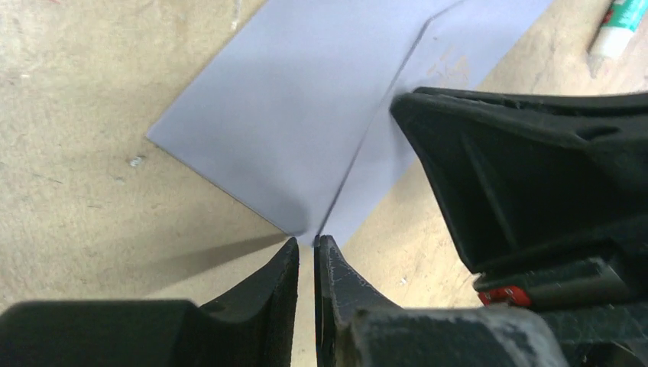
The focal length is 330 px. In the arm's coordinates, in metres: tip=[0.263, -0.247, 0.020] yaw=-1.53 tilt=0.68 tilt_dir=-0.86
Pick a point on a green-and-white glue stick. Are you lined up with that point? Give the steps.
Green-and-white glue stick: at (624, 15)
Spot straight below the gripper: (300, 229)
Gap right in the image ≈ 0.242 m
Gap up in the image ≈ 0.098 m
Image right, in the arm's axes = (cos(yaw), sin(yaw)) = (cos(-1.53), sin(-1.53)) = (0.041, -0.999)
Image up, in the arm's axes = (-sin(yaw), cos(yaw)) = (0.999, 0.041)
Move = gap right × image right + gap up × image up = 0.242 × (0.041, -0.999) + 0.098 × (0.999, 0.041) = (0.108, -0.238) m
Goal = tip + move = (0.263, -0.247) + (0.108, -0.238) = (0.371, -0.485) m
Length of the move = √(0.108² + (-0.238)²) = 0.261 m
Lined up (within 0.02 m)? 0.261 ≥ 0.02, so no
